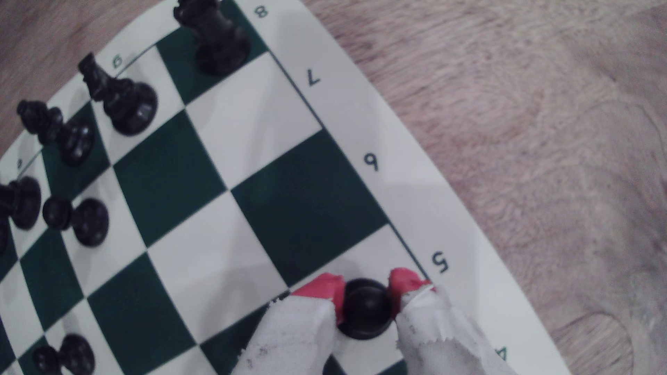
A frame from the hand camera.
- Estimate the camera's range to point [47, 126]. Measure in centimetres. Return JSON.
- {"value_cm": 11.7}
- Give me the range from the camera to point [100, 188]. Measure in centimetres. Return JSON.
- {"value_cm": 14.0}
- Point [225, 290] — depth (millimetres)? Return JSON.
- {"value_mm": 130}
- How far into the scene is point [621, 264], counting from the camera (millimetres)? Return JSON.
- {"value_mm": 124}
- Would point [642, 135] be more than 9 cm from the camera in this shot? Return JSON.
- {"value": true}
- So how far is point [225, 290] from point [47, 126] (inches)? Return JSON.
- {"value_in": 3.6}
